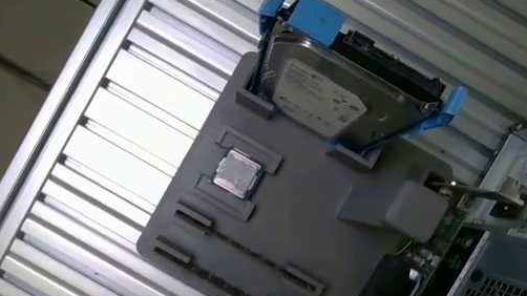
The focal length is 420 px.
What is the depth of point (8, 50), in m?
1.160
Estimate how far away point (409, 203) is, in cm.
23.3
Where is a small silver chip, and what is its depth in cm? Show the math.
Pixel: (237, 171)
Endpoints: (218, 163), (255, 184)
Size in pixels = sqrt((255 - 218)^2 + (184 - 163)^2) = 43 px
Physical size ≈ 3.6 cm
Depth = focal length * physical size / size in pixels = 420 * 3.6 / 43 = 35.2 cm
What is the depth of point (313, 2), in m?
0.214
